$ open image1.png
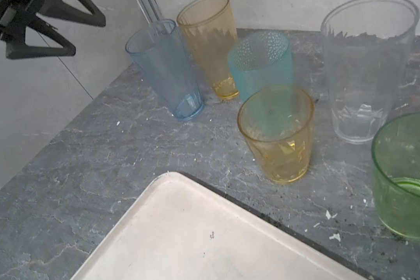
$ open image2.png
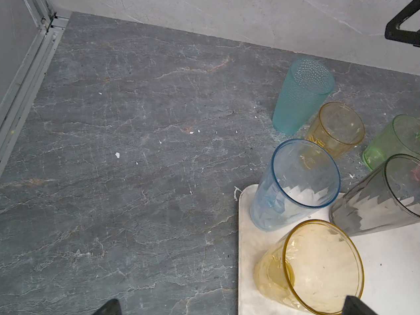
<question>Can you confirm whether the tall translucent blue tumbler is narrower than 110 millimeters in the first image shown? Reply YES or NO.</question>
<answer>YES</answer>
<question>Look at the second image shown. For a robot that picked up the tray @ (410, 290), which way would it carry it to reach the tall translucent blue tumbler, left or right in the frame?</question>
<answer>Left</answer>
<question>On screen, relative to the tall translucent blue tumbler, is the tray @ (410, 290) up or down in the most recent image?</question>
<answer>Down</answer>
